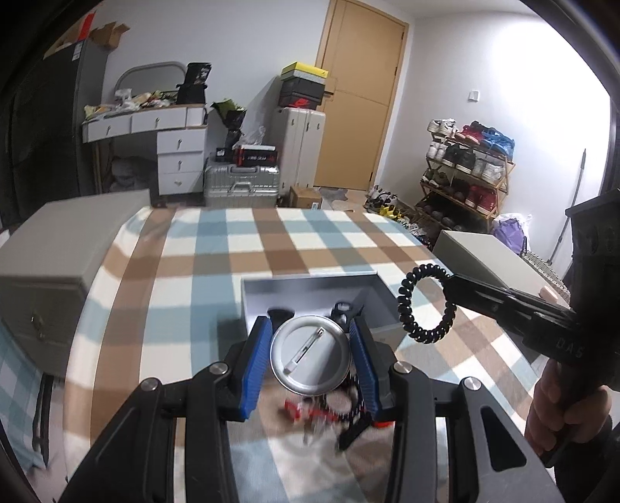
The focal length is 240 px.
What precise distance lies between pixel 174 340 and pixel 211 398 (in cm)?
22.6

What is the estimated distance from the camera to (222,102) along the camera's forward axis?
143.3 cm

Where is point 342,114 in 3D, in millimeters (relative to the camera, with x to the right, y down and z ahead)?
(309, -1329, 2036)

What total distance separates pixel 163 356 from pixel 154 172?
1806mm

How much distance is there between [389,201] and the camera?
6.826 ft

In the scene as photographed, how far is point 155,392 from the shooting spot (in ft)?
0.190

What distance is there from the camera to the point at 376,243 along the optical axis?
542 mm

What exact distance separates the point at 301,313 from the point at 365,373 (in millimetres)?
237

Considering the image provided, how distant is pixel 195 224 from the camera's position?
476mm

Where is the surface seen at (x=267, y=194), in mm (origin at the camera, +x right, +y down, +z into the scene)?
(-270, -364, 1489)

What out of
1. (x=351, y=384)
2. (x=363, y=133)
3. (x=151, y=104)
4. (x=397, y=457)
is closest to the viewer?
(x=397, y=457)

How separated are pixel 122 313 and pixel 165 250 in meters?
0.162

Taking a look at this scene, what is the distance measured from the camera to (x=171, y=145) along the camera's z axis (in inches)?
50.71

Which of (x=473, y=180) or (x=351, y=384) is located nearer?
(x=351, y=384)

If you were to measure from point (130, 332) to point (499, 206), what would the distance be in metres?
1.822

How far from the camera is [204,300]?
303 millimetres

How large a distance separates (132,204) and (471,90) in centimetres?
226.8

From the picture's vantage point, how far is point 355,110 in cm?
204.4

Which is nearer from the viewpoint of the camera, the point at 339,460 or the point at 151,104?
the point at 339,460

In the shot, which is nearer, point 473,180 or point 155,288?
point 155,288

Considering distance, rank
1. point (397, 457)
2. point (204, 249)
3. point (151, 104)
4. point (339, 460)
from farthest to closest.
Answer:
point (151, 104) → point (204, 249) → point (339, 460) → point (397, 457)

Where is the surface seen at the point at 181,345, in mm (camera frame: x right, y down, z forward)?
(-150, 107, 233)

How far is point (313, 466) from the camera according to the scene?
148 millimetres
